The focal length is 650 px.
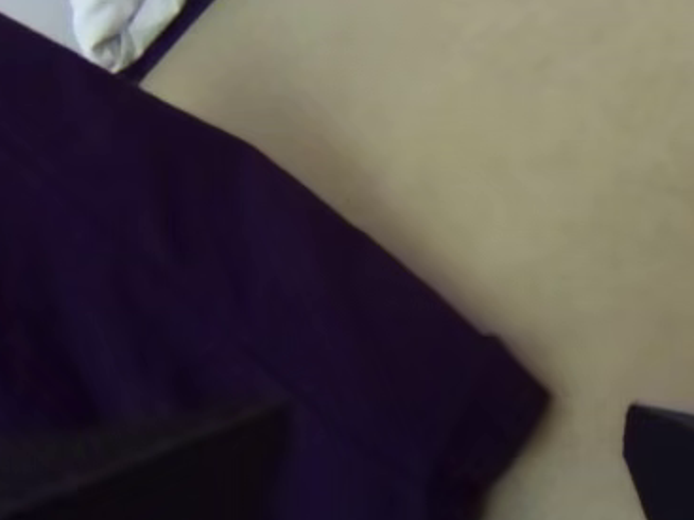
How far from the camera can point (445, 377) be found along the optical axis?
0.538 ft

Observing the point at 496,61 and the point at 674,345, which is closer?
the point at 674,345

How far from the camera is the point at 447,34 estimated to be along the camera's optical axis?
25.0 cm

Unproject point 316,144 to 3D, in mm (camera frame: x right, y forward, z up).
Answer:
(-14, 290, 51)

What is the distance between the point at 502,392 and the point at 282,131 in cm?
19.6

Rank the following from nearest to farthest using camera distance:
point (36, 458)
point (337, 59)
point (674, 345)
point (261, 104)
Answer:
point (36, 458)
point (674, 345)
point (337, 59)
point (261, 104)

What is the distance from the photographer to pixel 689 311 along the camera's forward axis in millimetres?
142

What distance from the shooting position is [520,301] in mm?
182

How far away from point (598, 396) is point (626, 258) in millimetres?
37

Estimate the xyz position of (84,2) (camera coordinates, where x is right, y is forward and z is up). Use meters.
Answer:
(-0.238, 0.511, 0.221)

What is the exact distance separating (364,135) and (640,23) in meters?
0.121

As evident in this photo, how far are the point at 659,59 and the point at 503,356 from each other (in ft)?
0.327

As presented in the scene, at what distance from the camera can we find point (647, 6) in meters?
0.180

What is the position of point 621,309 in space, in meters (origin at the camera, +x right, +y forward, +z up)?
(0.070, 0.156, -0.013)

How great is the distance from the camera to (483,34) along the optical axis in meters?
0.234

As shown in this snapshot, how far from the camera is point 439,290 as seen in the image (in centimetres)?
20.6

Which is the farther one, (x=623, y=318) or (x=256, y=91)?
(x=256, y=91)

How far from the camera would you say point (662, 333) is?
146mm

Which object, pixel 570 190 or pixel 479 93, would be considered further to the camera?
pixel 479 93

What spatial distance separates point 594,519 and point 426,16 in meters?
0.210

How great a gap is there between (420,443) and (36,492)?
0.119 meters

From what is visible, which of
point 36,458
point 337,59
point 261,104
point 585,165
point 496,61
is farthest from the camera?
point 261,104

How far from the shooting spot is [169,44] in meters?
0.521
